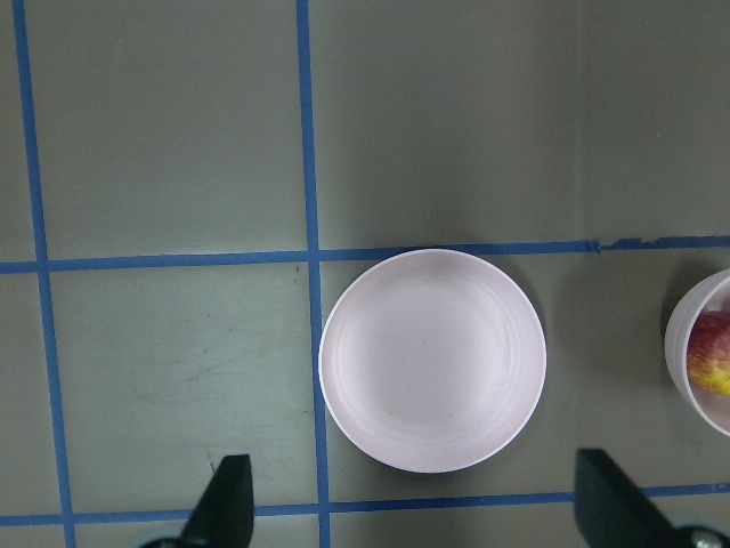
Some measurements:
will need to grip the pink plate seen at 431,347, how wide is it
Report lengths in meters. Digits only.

0.199

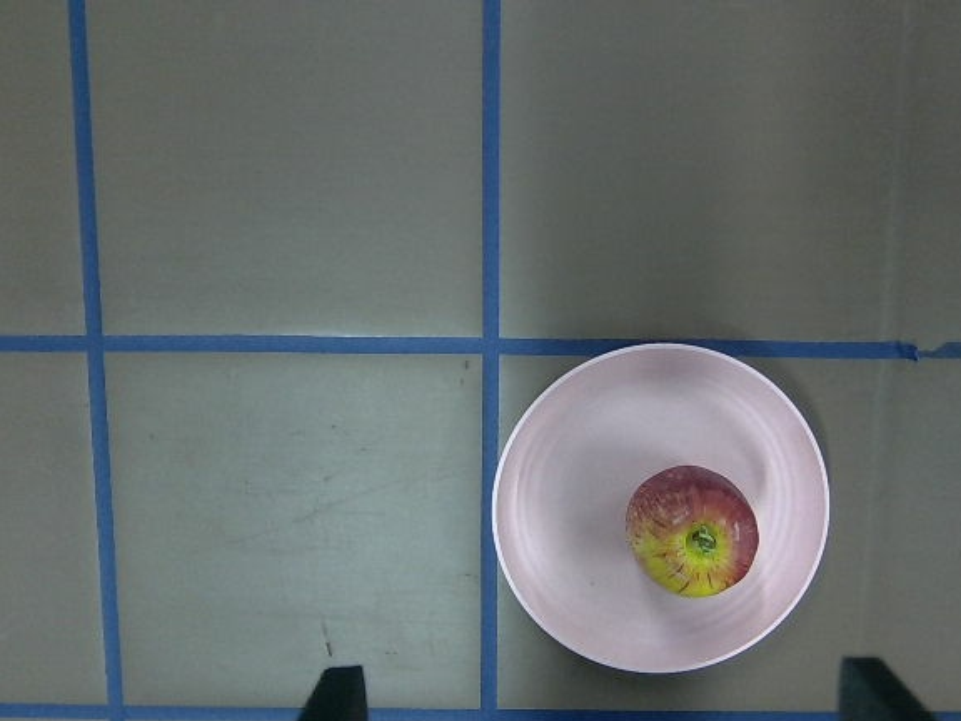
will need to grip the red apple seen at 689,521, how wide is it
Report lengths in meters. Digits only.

0.067

